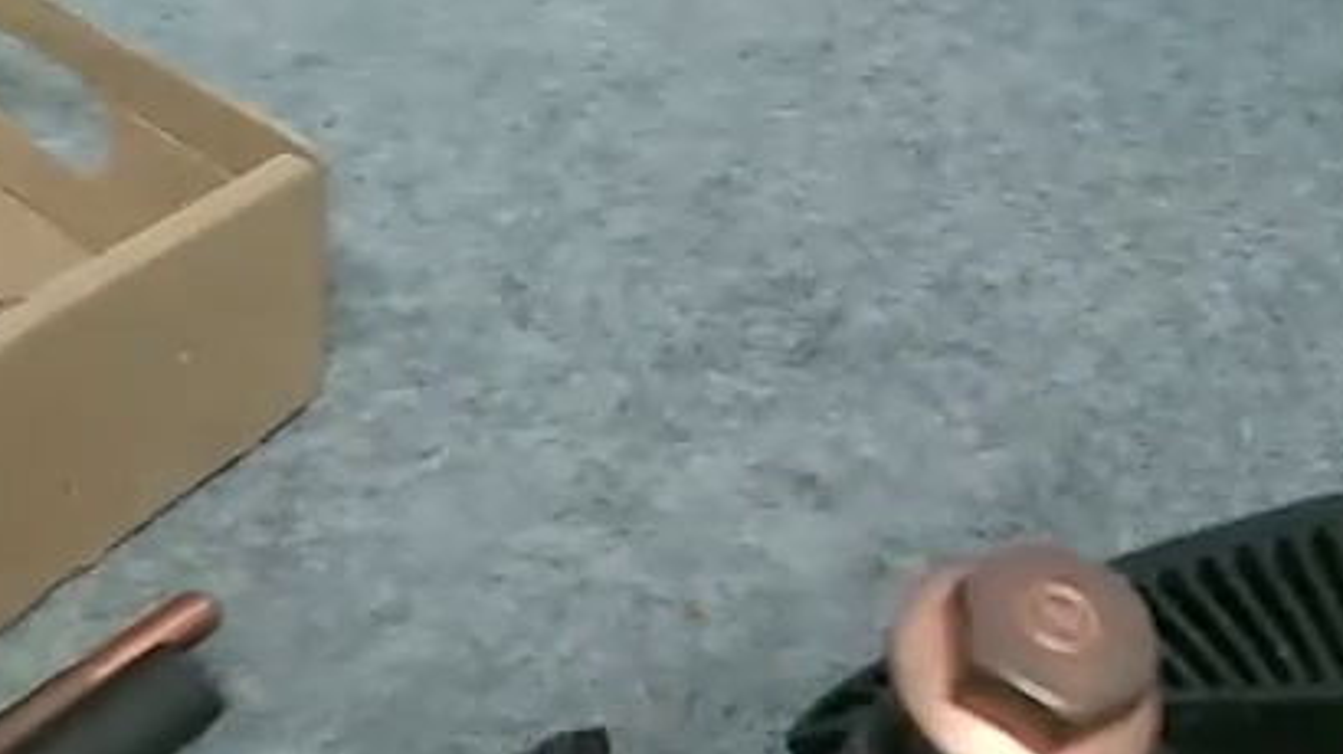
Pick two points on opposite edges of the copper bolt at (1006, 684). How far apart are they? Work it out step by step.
Actual span ≈ 1.9 cm
Opposite edges: (905, 710), (1156, 647)
Span in the image = √((1156 - 905)² + (710 - 647)²) = 259 px
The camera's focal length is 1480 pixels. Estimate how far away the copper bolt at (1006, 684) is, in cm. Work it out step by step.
Distance = focal length × actual span / span in the image = 1480 × 1.9 / 259 = 10.9 cm
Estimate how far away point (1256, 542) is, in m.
0.140
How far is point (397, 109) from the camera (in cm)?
43.0
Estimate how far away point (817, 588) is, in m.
0.337
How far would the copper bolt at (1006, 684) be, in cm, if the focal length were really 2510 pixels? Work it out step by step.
Distance = focal length × actual span / span in the image = 2510 × 1.9 / 259 = 18.4 cm
